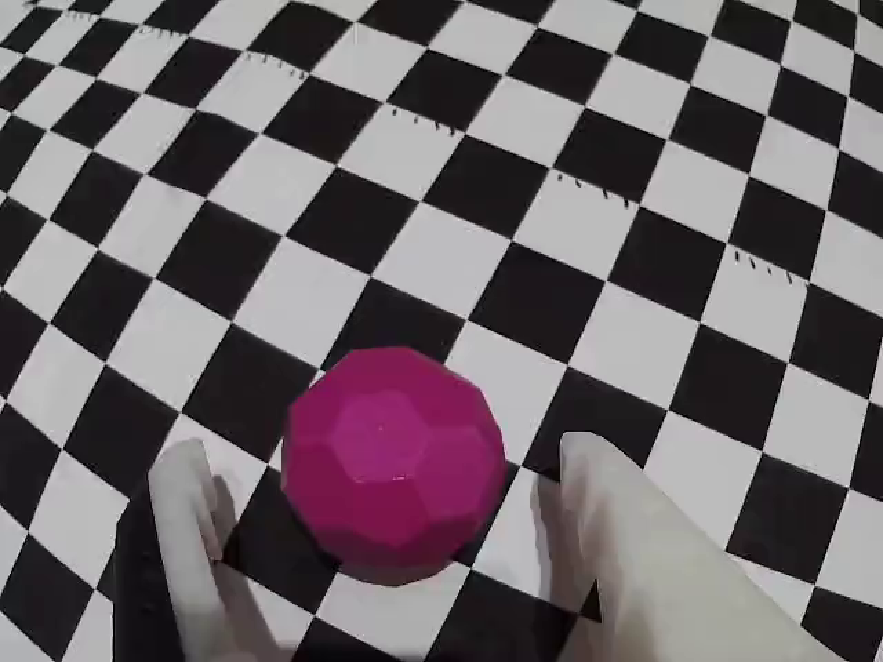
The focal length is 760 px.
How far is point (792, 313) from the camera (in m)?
0.14
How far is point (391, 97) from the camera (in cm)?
16.0
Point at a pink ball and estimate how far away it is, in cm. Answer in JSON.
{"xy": [396, 462], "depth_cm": 9.7}
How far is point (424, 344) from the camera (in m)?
0.14
